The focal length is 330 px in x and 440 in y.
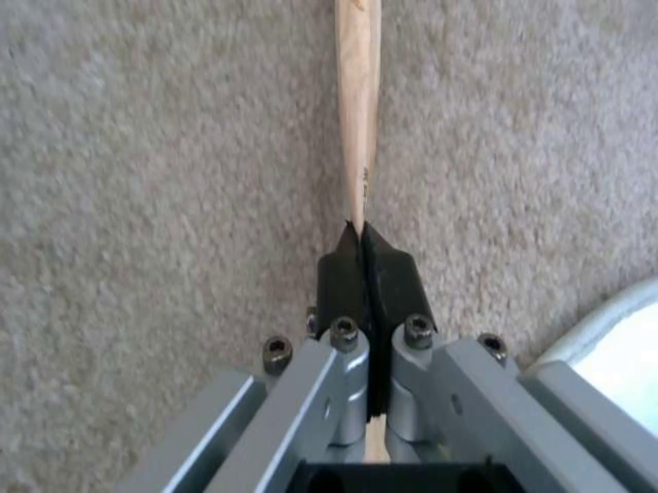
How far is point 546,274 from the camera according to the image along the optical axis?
17.1 centimetres

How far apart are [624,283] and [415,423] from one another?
6.85 inches

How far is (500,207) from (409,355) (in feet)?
0.34

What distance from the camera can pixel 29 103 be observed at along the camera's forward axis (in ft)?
0.34

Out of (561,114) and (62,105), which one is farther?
(561,114)

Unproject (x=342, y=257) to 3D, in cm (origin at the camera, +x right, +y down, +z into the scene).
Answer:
(0.4, 0.3, 11.6)

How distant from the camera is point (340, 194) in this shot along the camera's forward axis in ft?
0.45

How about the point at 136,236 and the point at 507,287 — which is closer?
the point at 136,236

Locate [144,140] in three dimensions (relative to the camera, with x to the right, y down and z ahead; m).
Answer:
(-0.064, -0.027, 0.113)

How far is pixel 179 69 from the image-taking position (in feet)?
0.39

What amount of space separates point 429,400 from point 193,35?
0.12 meters

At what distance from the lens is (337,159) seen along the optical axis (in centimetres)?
13.7

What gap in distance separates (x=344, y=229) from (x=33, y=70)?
4.29 inches

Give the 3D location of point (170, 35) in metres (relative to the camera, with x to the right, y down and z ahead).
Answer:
(-0.056, -0.056, 0.117)

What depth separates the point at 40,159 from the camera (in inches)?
4.08

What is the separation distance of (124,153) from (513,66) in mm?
178

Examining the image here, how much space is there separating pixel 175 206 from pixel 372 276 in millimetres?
70

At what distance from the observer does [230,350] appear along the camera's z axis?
0.12 metres

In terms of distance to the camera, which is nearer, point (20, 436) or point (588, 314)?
point (20, 436)

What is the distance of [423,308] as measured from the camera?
0.328ft

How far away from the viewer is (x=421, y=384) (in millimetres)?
90
